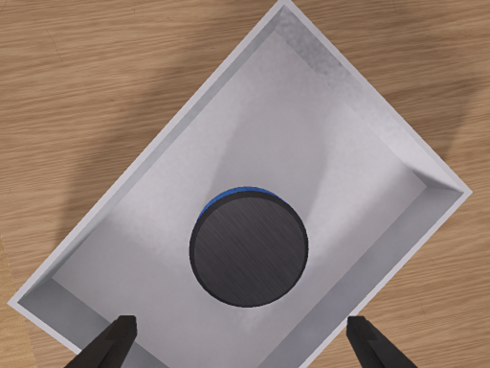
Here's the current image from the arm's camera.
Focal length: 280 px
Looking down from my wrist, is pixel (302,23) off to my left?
No
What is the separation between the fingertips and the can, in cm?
That's about 9.1 centimeters.
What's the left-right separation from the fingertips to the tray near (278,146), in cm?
2.8 centimeters to the right, more or less.
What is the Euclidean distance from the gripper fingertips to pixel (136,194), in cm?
Estimated at 14.9 centimeters.
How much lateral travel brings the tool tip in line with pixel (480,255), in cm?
Looks like 21.2 centimeters to the right.
